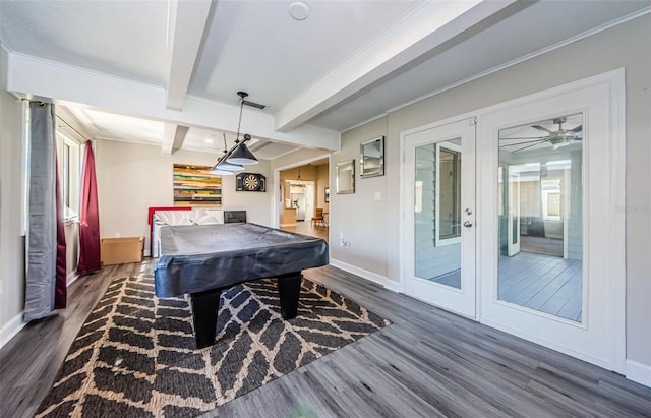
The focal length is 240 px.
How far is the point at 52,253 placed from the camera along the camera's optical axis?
244 centimetres

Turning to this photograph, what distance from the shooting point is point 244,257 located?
1933 mm

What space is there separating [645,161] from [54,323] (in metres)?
4.93

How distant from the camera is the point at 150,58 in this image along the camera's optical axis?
2.15 metres

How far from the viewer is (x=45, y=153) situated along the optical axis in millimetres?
2361

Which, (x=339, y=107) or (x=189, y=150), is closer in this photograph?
(x=339, y=107)

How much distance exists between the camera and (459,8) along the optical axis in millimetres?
1396

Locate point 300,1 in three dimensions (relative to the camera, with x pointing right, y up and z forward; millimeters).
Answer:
(-159, 1324, 1527)

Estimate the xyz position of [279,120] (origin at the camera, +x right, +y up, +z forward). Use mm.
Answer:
(-665, 1272, 3441)

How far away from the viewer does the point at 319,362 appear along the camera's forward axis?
1.77 m

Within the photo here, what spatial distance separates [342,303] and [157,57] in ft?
9.99

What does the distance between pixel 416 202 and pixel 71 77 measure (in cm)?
387

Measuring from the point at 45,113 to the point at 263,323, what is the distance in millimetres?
2992

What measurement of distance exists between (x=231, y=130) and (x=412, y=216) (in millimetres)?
2660

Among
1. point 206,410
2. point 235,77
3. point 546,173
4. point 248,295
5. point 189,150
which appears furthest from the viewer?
point 189,150

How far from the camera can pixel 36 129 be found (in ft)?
7.66

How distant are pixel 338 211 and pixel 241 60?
2.81 meters

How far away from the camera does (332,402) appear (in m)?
1.42

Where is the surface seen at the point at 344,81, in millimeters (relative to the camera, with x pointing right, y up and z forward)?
(177, 1198, 2256)

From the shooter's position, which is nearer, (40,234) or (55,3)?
(55,3)

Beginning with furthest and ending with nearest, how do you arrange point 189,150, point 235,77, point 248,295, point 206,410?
1. point 189,150
2. point 248,295
3. point 235,77
4. point 206,410

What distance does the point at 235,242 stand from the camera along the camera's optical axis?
2.52 metres
